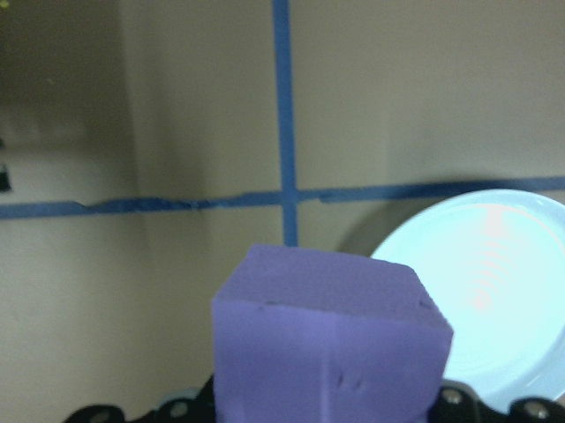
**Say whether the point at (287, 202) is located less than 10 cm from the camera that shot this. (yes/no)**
no

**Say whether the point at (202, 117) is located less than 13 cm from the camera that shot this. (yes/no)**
no

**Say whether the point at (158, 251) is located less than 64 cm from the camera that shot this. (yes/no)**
yes

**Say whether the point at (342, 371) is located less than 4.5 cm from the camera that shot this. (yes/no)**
no

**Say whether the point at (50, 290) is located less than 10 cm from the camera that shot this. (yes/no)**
no

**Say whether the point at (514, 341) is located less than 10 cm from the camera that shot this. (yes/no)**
no

